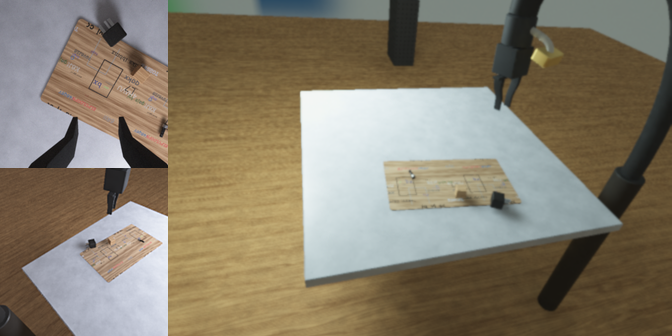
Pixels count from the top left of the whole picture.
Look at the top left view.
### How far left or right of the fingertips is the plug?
3 cm right

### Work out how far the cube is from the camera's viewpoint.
~35 cm

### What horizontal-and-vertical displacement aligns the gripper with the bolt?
15 cm right and 14 cm down

